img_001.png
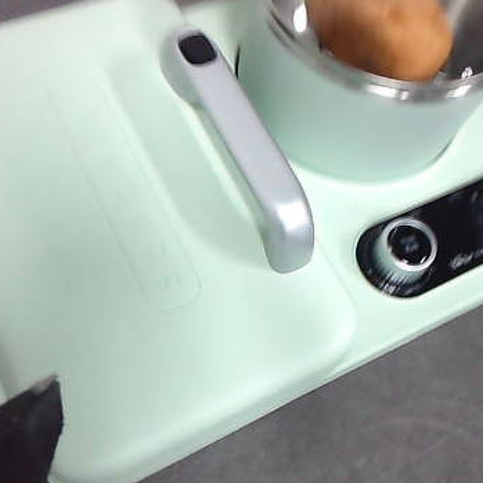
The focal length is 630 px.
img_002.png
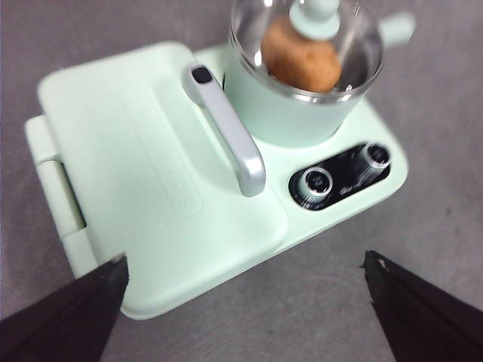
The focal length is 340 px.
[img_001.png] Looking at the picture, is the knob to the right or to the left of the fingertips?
right
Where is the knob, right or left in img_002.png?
right
